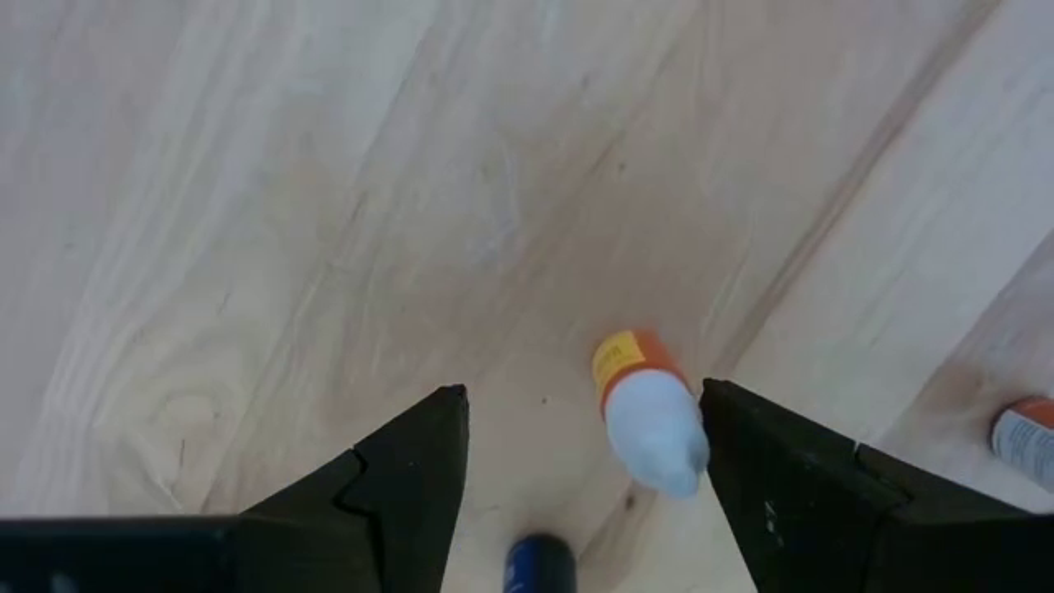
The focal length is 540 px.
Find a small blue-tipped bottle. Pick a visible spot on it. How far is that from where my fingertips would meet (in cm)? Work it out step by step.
Where the fingertips would meet: pixel (580, 395), depth: about 11.0 cm
Small blue-tipped bottle: pixel (539, 560), depth: about 12.9 cm
Forward = object depth - fingertip depth = 12.9 - 11.0 = 1.9 cm
Right of the fingertips: about -0.8 cm
Down from the fingertips: about 4.4 cm
Distance = sqrt(forward^2 + right^2 + down^2) = sqrt(1.9^2 + (-0.8)^2 + 4.4^2) = 4.9 cm
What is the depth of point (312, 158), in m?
0.117
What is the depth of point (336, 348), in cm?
12.6
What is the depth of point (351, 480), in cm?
6.6
